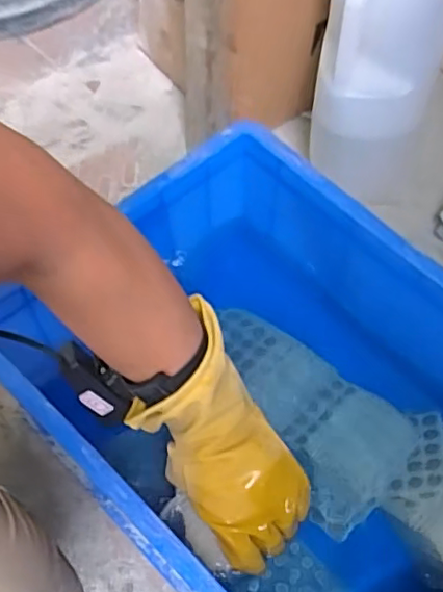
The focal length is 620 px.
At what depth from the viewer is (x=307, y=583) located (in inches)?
20.29

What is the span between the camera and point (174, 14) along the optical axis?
2.808 feet

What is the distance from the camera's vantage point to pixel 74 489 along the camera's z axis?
0.595 meters

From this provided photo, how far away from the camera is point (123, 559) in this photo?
0.558 metres

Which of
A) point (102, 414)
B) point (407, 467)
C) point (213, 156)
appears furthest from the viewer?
point (213, 156)

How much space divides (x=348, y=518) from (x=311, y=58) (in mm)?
573

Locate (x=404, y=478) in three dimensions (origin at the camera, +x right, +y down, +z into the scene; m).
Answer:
(0.172, 0.172, 0.560)

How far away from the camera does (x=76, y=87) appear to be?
96.1 centimetres

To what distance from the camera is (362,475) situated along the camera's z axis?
0.565m

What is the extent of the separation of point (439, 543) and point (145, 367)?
30.8cm

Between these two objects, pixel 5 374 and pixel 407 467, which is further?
pixel 407 467

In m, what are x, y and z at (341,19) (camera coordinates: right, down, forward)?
(0.115, -0.253, 0.680)

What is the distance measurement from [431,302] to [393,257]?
5.3cm

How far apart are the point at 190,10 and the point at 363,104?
205mm

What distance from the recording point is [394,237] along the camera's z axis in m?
0.579

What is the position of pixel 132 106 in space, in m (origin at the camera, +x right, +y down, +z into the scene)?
(-0.124, -0.245, 0.938)

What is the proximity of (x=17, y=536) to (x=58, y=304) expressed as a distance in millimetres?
148

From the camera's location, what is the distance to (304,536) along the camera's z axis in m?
0.543

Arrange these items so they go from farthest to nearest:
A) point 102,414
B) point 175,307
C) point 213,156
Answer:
1. point 213,156
2. point 102,414
3. point 175,307

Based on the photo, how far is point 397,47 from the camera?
0.679 meters

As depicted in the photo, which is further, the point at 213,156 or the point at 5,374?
the point at 213,156

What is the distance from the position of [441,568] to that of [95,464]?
12.12 inches
